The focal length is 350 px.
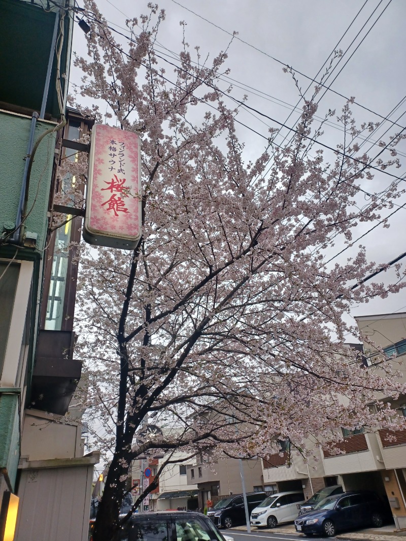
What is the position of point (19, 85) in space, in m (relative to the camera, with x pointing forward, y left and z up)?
(4.54, 2.36, 2.37)

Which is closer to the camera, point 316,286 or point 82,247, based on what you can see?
point 316,286

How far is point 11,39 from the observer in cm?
413

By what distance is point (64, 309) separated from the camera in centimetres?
650

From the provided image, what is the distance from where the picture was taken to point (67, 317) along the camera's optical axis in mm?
6355

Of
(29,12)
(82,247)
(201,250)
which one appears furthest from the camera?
(82,247)

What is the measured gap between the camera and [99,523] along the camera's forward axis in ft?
18.0

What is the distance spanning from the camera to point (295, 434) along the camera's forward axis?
21.2 feet

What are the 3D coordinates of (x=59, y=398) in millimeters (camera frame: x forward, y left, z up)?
(6215, 2520, -2252)

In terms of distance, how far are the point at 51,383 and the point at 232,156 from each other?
4567 mm

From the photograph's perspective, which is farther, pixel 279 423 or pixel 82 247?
pixel 82 247

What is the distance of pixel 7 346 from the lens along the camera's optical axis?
2475 mm

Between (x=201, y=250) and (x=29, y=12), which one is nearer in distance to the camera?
(x=29, y=12)

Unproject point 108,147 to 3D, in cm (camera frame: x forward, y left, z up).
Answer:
(503, 135, 175)

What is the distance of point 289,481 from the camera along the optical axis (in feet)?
77.8

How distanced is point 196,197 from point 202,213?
0.48 metres

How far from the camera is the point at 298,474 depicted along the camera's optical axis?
69.6ft

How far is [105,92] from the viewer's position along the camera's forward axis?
567cm

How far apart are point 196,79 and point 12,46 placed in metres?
2.87

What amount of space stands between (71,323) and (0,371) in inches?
160

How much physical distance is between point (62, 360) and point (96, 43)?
198 inches

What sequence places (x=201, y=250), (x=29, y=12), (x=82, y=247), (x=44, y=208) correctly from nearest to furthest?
(x=44, y=208) → (x=29, y=12) → (x=201, y=250) → (x=82, y=247)

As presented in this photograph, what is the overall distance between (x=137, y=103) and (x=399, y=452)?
55.5 feet
